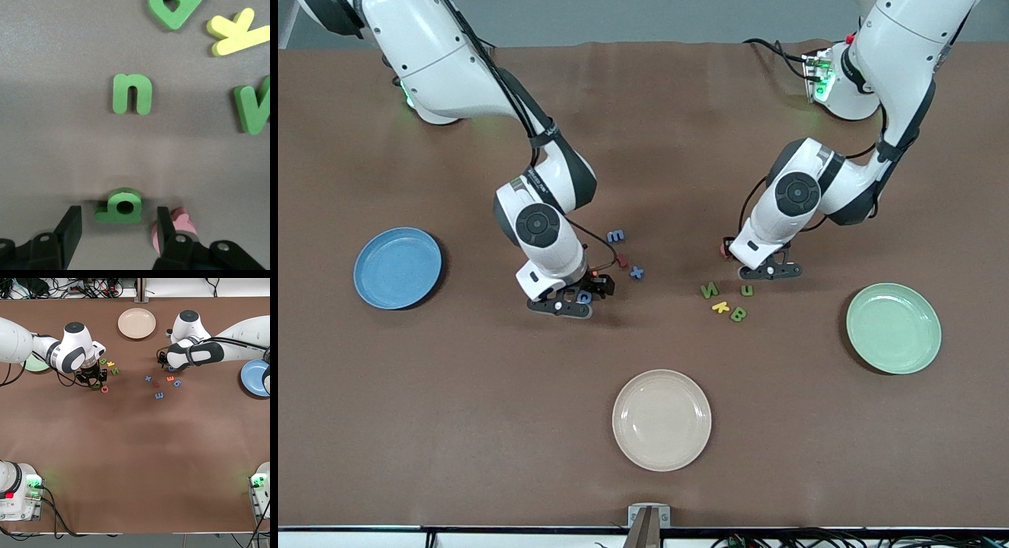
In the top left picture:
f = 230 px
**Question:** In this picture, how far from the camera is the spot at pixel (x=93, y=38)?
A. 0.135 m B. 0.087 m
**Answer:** A.

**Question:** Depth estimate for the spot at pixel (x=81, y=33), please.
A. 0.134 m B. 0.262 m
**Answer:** A.

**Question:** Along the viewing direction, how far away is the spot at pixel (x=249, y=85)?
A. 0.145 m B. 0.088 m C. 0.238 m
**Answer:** A.

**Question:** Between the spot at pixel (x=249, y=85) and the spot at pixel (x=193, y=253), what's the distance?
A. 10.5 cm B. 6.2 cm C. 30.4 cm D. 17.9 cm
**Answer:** A.

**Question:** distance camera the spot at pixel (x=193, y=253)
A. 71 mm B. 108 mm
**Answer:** B.

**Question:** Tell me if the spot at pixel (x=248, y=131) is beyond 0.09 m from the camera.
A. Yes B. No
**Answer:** A.

